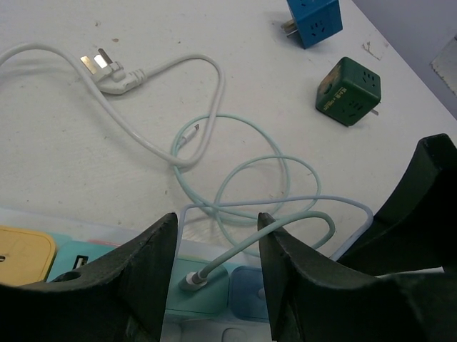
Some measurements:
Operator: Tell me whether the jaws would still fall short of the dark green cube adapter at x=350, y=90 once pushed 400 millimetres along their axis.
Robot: No.
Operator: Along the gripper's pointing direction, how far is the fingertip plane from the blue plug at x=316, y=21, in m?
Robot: The blue plug at x=316, y=21: 0.333 metres.
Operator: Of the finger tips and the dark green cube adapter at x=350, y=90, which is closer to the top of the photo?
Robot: The dark green cube adapter at x=350, y=90 is nearer the top of the photo than the finger tips.
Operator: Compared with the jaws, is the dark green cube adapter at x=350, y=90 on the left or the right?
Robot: The dark green cube adapter at x=350, y=90? right.
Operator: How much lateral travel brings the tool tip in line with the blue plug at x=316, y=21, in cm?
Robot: Best guess: 12.7 centimetres to the right.
